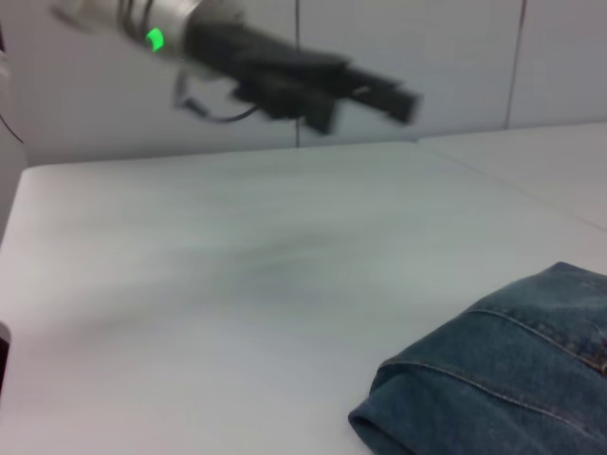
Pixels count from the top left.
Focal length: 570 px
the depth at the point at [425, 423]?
From where the picture was taken, the point at [425, 423] is about 30.3 centimetres away.
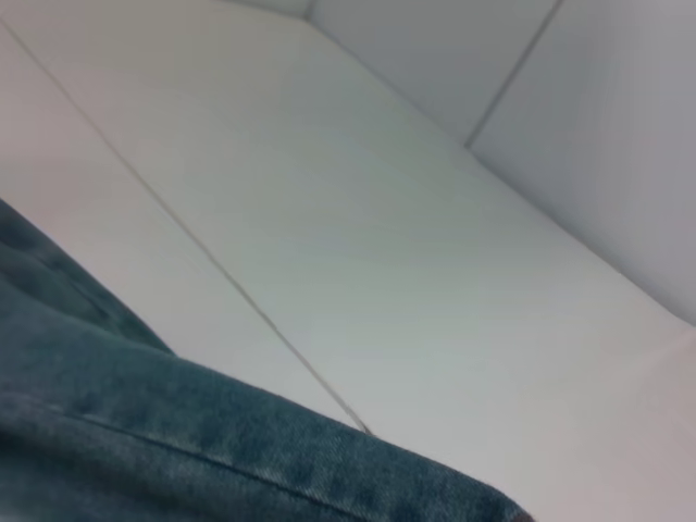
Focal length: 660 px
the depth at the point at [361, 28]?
From where the picture was taken, the point at [361, 28] is about 107.4 centimetres away.
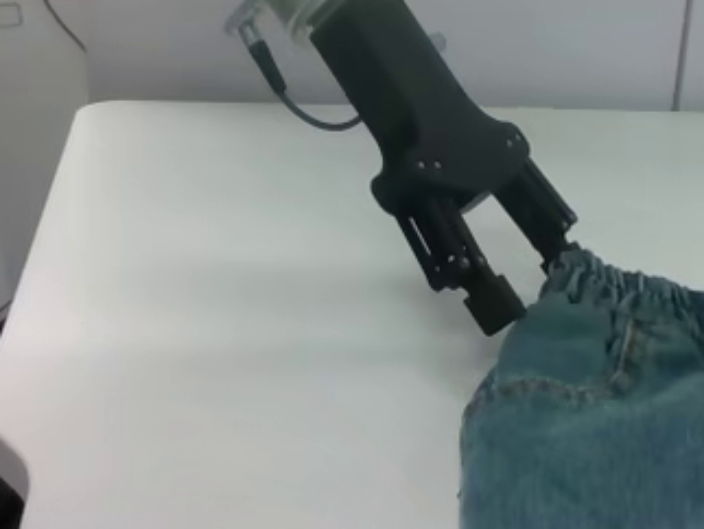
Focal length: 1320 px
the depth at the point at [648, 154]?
From where the picture was taken, the point at [648, 154] is about 79.0 centimetres away.
